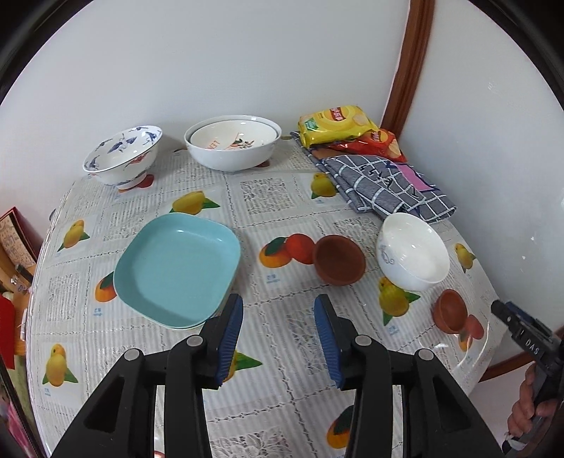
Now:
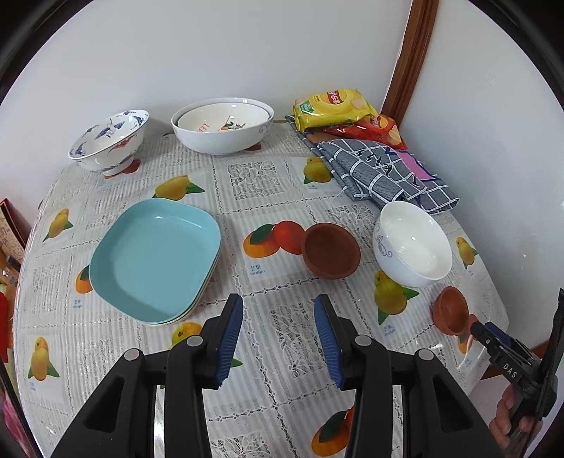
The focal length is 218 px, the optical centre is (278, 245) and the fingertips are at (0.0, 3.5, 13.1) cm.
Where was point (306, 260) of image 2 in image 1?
[317, 269]
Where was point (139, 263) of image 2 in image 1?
[161, 274]
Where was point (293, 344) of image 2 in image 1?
[308, 345]
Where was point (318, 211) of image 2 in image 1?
[325, 224]
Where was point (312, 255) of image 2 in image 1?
[322, 264]
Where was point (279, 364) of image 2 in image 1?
[296, 363]
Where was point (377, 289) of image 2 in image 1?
[381, 293]
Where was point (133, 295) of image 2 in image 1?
[156, 303]
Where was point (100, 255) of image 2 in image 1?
[124, 266]
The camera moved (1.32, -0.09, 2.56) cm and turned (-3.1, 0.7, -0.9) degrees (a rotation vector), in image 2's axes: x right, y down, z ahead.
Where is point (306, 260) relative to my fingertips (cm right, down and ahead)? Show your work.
Match in image 1: (317, 269)
Lens distortion: small
Corrected for the turn = (317, 269) rotated by (3.1, -0.7, 0.9) degrees = (314, 258)
Shift in x = 314 − 306 = 8 px, too small to triangulate
Depth by eye ≈ 23.2 cm
Right of the camera = (x − centre x) × depth ÷ focal length = (306 − 278) × 23.2 ÷ 218 = 3.0 cm
Down from the camera = (y − centre y) × depth ÷ focal length = (260 − 245) × 23.2 ÷ 218 = 1.6 cm
Offset = (right, down, depth) − fingertips = (3.0, 1.6, 23.2) − (0.0, 3.5, 13.1) = (3.0, -1.9, 10.1) cm
Is that point where the fingertips would close? no
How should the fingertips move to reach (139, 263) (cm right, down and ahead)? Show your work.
Match in image 1: (161, 274)
Lens distortion: too large to triangulate
Depth by eye ≈ 21.3 cm
Right of the camera ≈ -16.1 cm
Down from the camera ≈ 2.1 cm
Offset = (right, down, depth) − fingertips = (-16.1, 2.1, 21.3) − (0.0, 3.5, 13.1) = (-16.1, -1.4, 8.2) cm
Is that point where the fingertips would close? no
